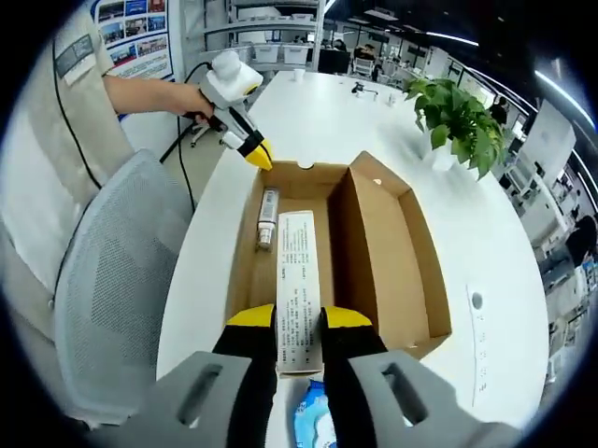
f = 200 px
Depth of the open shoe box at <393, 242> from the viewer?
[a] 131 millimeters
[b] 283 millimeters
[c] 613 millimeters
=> b
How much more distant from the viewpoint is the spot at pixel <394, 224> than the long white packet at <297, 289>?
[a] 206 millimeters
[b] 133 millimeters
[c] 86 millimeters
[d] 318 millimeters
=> a
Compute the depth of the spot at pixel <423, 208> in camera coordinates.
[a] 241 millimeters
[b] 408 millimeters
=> b
